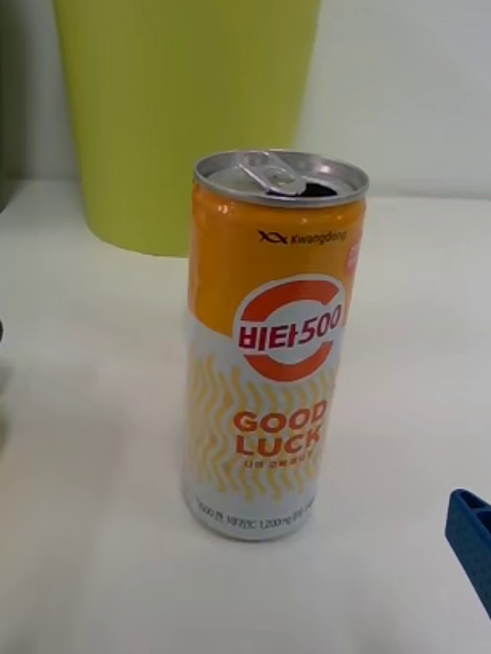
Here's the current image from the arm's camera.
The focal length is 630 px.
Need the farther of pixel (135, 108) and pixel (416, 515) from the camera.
pixel (135, 108)

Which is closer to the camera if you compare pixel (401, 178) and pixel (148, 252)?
pixel (148, 252)

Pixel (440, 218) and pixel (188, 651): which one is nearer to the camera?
pixel (188, 651)

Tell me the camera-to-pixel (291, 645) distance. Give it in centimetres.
20cm

